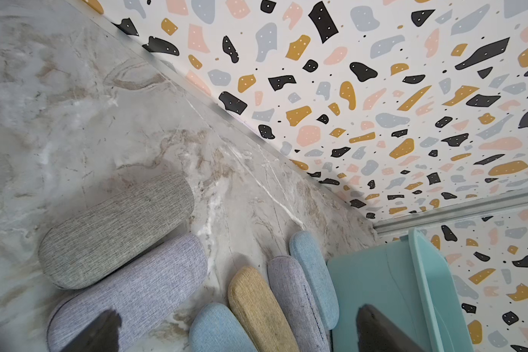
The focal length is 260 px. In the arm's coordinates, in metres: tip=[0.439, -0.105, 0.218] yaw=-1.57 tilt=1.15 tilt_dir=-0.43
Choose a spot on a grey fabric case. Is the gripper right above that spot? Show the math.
Grey fabric case: pixel (94, 243)
Where the gripper would land: (78, 325)
Gap right in the image: about -0.012 m (as if seen from straight overhead; perspective puts the point's pixel right of the landing spot)
Gap up in the image: about 0.058 m
Image right, in the arm's axes = (cos(yaw), sin(yaw)) = (cos(-1.57), sin(-1.57)) = (0.001, -1.000)
Image up, in the arm's axes = (-sin(yaw), cos(yaw)) = (1.000, 0.001)
Move = gap right * image right + gap up * image up = -0.012 * (0.001, -1.000) + 0.058 * (1.000, 0.001) = (0.058, 0.012) m
Goal = tip + move = (0.439, -0.105) + (0.058, 0.012) = (0.497, -0.093) m
Distance to move = sqrt(0.058^2 + 0.012^2) = 0.059 m
Lined up (within 0.02 m)? 0.059 >= 0.02, so no
